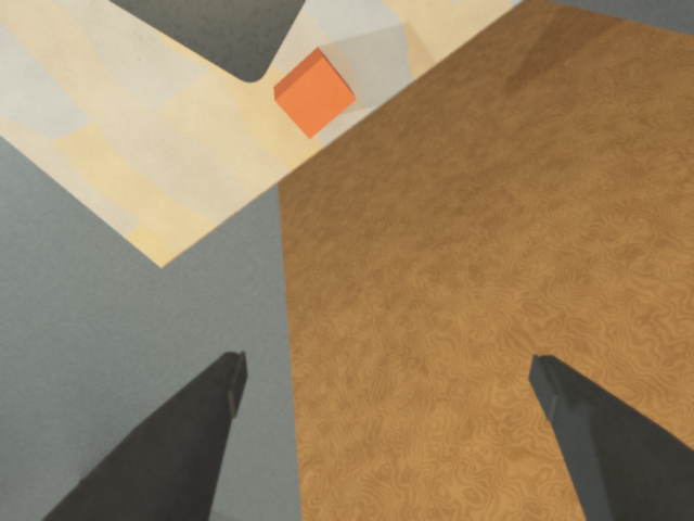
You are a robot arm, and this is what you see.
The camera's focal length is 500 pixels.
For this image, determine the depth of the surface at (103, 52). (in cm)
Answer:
32.5cm
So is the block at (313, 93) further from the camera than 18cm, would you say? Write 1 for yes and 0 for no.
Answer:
1
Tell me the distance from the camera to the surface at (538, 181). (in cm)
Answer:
51.0cm
